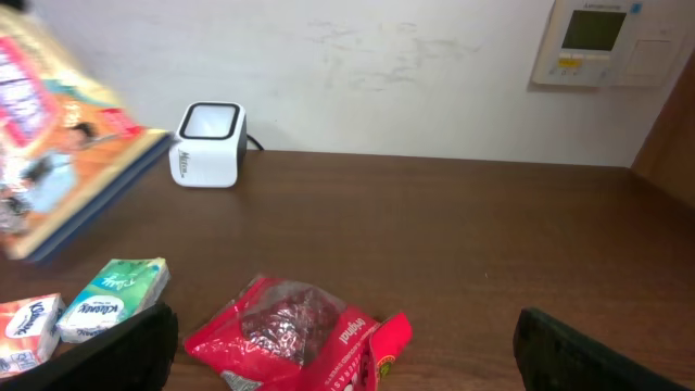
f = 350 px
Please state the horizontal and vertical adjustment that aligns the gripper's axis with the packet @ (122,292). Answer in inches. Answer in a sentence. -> In gripper coordinates, pointing the fingers straight at the packet @ (122,292) calls for a shift of 7.1 in to the left and 4.7 in down.
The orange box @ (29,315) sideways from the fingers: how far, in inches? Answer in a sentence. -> I need to move sideways to line up with the orange box @ (29,315), and the move is 9.1 in to the left.
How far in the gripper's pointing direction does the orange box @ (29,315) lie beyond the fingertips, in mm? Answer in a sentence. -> The axial distance from the jaws to the orange box @ (29,315) is 122 mm.
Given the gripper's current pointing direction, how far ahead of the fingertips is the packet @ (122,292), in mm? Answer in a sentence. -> To be level with the packet @ (122,292), the gripper must still advance 151 mm.
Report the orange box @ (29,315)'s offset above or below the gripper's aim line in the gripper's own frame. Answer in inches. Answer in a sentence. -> For the arm to point straight at the orange box @ (29,315), its up/down shift in the gripper's own frame is 4.5 in down.
